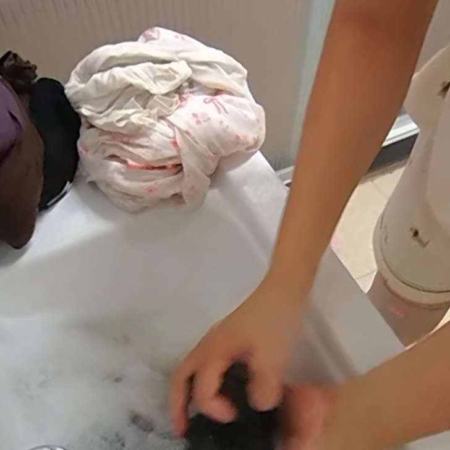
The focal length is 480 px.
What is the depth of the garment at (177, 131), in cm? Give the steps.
Endpoints: (74, 108), (262, 108)
Physical size: about 21.2 cm
Size in the image = 262 - 74 = 188 px
Distance from the camera = focal length * physical size / size in the image = 480 * 21.2 / 188 = 54.1 cm
